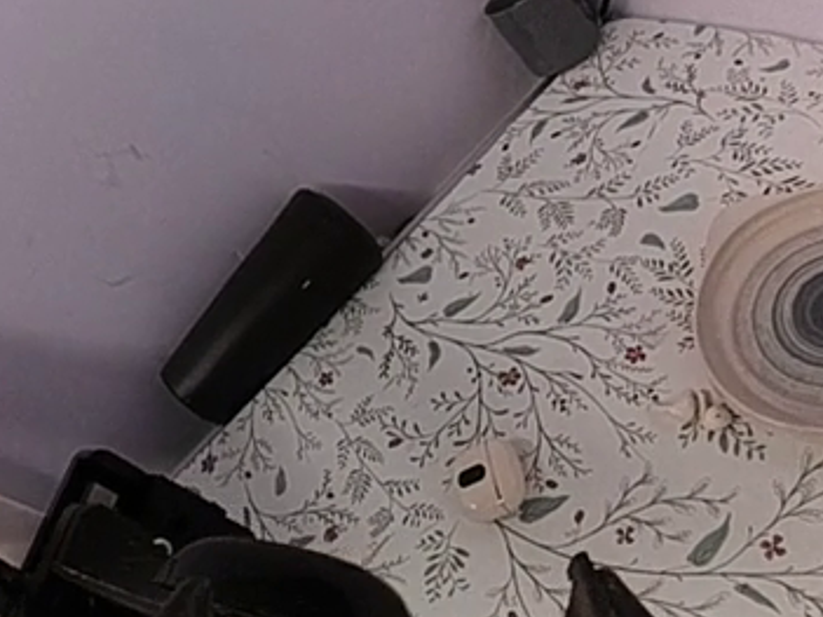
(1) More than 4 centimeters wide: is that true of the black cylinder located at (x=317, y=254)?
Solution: Yes.
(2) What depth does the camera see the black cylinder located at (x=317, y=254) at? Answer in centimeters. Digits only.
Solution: 66.2
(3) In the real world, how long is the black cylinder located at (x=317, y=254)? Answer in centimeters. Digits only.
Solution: 21.0
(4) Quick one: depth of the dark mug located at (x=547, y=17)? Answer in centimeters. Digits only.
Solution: 74.7
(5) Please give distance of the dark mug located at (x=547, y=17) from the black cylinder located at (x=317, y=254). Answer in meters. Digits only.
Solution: 0.318
